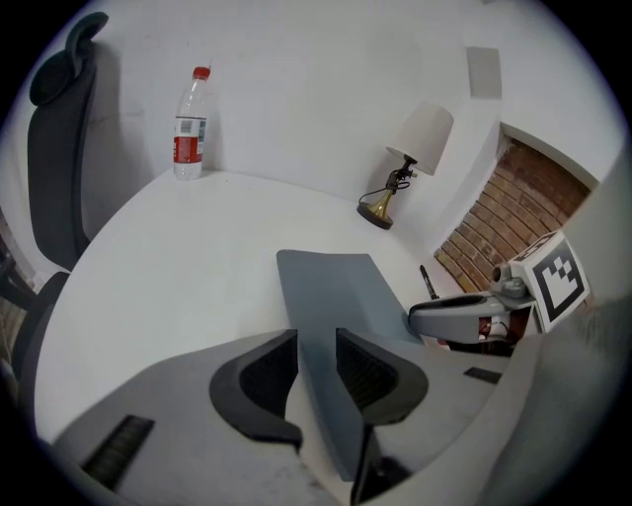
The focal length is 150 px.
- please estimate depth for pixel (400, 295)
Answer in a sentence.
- The estimated depth of pixel (400, 295) from the camera is 0.223 m.
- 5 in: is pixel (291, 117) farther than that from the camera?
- yes
